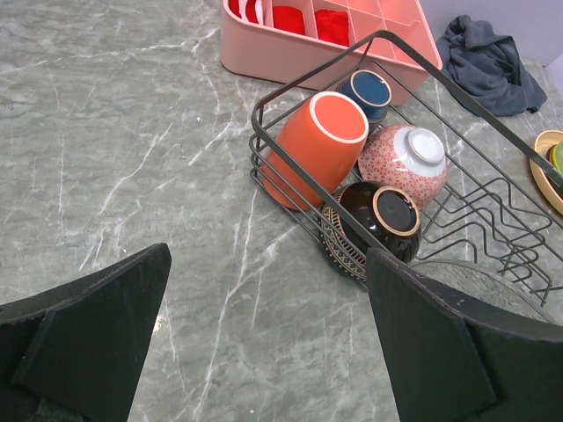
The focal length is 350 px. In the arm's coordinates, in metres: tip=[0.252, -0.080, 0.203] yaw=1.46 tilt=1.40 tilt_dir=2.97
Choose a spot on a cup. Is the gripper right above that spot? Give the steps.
Cup: at (367, 90)
Spot straight below the gripper: (205, 330)
Gap right in the image ≈ 0.127 m
Gap up in the image ≈ 0.234 m
Image right, in the arm's axes = (cos(yaw), sin(yaw)) = (cos(1.46), sin(1.46)) = (0.111, 0.994)
Image up, in the arm's axes = (-sin(yaw), cos(yaw)) = (-0.994, 0.111)
Move = gap right · image right + gap up · image up = 0.127 · (0.111, 0.994) + 0.234 · (-0.994, 0.111) = (-0.218, 0.152) m
New position = tip + move = (0.252, -0.080) + (-0.218, 0.152) = (0.034, 0.072) m
Distance to move = √((-0.218)² + 0.152²) = 0.266 m
Lined up (within 0.02 m)? 0.266 ≥ 0.02, so no
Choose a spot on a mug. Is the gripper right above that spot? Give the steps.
Mug: at (312, 149)
Spot straight below the gripper: (205, 330)
Gap right in the image ≈ 0.060 m
Gap up in the image ≈ 0.135 m
Image right, in the arm's axes = (cos(yaw), sin(yaw)) = (cos(1.46), sin(1.46)) = (0.111, 0.994)
Image up, in the arm's axes = (-sin(yaw), cos(yaw)) = (-0.994, 0.111)
Move = gap right · image right + gap up · image up = 0.060 · (0.111, 0.994) + 0.135 · (-0.994, 0.111) = (-0.128, 0.075) m
New position = tip + move = (0.252, -0.080) + (-0.128, 0.075) = (0.124, -0.005) m
Distance to move = √((-0.128)² + 0.075²) = 0.148 m
Lined up (within 0.02 m)? 0.148 ≥ 0.02, so no
